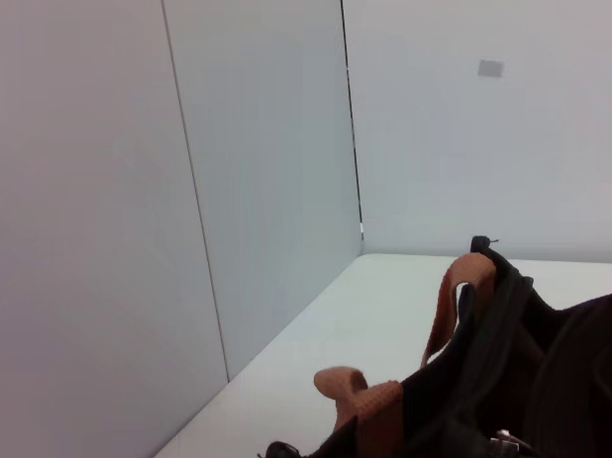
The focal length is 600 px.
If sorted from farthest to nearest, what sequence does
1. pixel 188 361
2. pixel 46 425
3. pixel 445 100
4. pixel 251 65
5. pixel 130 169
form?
pixel 445 100 > pixel 251 65 > pixel 188 361 > pixel 130 169 > pixel 46 425

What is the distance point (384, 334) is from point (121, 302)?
31.7 centimetres

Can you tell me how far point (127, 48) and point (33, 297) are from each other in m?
0.208

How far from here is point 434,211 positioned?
901 millimetres

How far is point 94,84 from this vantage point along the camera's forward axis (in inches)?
17.85

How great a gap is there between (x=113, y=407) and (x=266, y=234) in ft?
0.891

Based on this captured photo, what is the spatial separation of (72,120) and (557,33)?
24.02 inches

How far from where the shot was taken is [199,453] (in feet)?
1.696

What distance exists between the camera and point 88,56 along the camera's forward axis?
0.448 metres

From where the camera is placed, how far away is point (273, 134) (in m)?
0.697

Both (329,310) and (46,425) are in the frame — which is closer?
(46,425)

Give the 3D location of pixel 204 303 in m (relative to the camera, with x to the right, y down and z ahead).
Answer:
(-0.099, 0.072, 0.586)

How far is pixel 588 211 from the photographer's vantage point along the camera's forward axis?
825mm

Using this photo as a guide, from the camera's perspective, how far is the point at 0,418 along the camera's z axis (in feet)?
1.283

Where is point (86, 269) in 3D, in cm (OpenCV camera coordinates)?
(-16.4, 3.0, 45.2)

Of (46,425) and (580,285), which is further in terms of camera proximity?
(580,285)

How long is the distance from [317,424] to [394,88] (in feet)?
1.694

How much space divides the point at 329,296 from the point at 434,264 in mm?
173

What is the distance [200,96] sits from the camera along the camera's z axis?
57.1 centimetres

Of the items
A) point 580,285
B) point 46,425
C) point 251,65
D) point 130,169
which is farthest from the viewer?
point 580,285

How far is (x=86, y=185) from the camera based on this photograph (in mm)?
449

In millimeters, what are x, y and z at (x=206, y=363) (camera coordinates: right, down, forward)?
(-98, 132, 591)

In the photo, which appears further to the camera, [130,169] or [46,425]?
[130,169]
